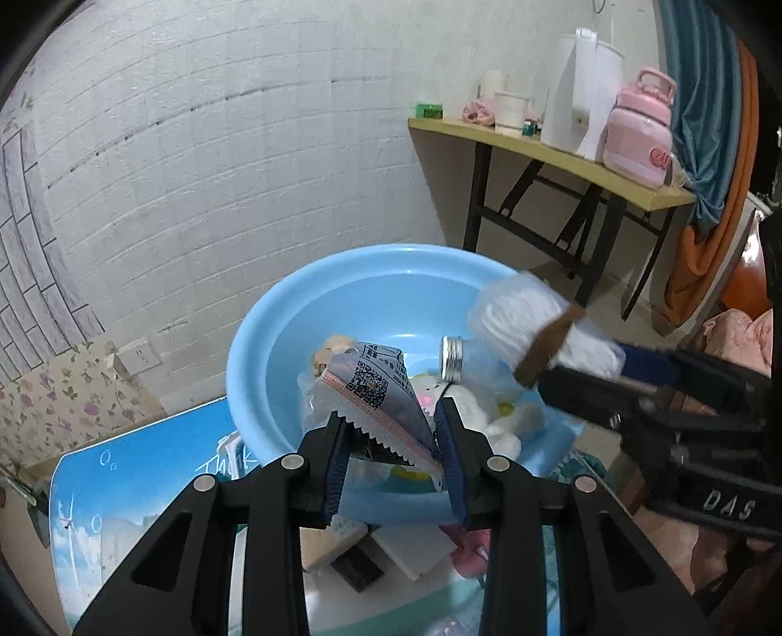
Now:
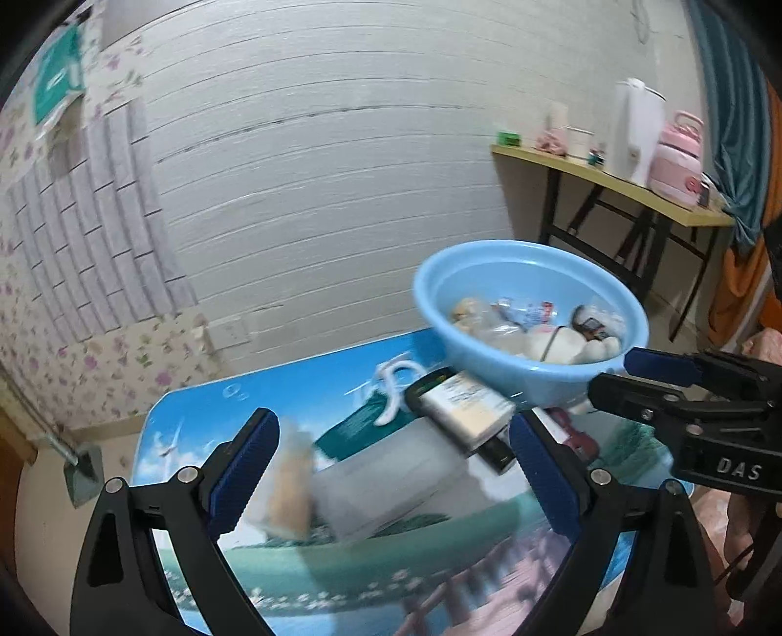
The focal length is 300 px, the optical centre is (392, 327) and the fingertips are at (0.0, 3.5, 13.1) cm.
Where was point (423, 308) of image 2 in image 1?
[228, 397]
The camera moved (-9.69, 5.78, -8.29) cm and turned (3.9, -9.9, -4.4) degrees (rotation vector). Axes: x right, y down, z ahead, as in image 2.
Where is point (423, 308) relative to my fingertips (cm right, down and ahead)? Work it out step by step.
Same point in image 1: (228, 397)
Lens distortion: too large to triangulate
Depth ≈ 25.7 cm
Right of the camera = (x - centre x) · depth / focal length = (423 - 392) · 25.7 / 300 = 2.7 cm
Down from the camera = (y - centre y) · depth / focal length = (308 - 327) · 25.7 / 300 = -1.6 cm
From the fingertips = (right, down, depth) - fingertips = (2.7, -1.6, 25.7) - (0.0, 3.5, 13.1) = (2.7, -5.1, 12.6) cm
Between the fingers? no
